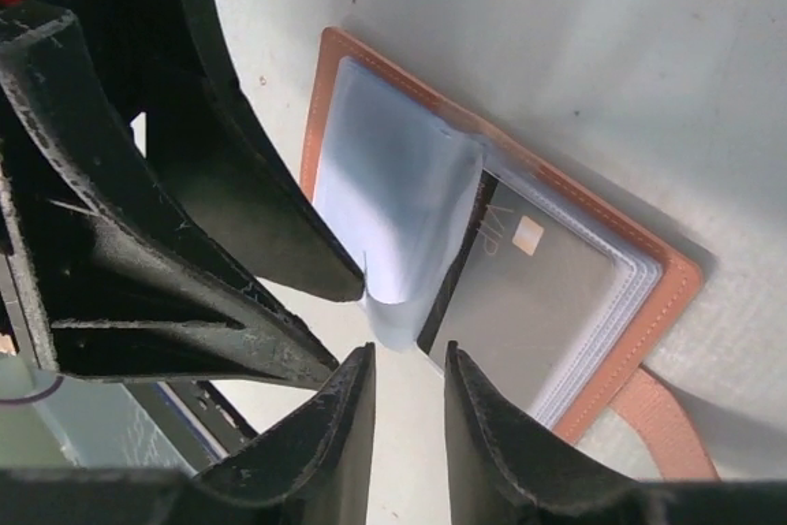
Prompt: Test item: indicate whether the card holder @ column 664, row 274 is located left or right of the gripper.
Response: right

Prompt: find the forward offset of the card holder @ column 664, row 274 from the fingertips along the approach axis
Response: 2.9 cm

